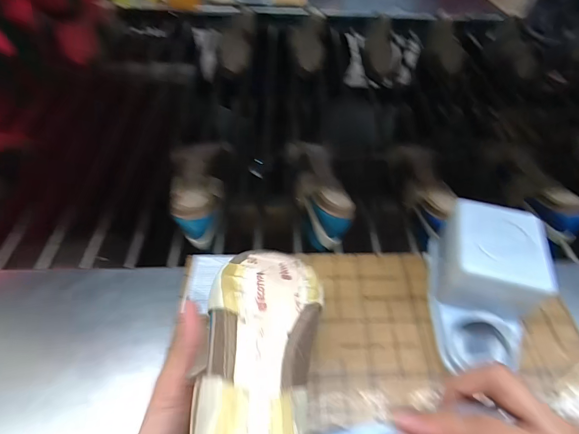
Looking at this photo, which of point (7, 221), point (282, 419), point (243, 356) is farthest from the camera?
point (7, 221)

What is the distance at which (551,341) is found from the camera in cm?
38.8

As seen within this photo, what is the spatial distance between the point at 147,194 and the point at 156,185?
2.4cm

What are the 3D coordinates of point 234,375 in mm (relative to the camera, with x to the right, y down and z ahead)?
(-35, 102, 220)

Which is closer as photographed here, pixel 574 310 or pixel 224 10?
pixel 574 310

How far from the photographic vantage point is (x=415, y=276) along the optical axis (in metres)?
0.455

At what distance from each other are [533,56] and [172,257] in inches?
36.99

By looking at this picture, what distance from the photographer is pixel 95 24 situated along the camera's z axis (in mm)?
946

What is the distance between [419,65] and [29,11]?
3.693ft

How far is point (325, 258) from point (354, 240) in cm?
16.0

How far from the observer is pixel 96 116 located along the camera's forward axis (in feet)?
2.470

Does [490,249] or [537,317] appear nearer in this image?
[490,249]

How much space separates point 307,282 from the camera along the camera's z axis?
30.0 cm

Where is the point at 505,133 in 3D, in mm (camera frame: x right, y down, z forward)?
(615, -235, 919)

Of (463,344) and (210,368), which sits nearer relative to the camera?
(210,368)

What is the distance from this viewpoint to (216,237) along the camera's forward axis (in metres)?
0.543

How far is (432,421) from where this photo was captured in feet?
0.601

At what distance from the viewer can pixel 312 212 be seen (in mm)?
529

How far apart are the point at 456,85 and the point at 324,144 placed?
0.464 meters

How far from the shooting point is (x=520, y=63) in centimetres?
82.6

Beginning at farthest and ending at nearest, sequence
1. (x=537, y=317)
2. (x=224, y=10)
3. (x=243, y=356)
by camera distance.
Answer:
(x=224, y=10) → (x=537, y=317) → (x=243, y=356)

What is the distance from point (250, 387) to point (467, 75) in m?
1.061

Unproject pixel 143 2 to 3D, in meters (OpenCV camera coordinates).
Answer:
(-0.466, -0.688, 1.110)
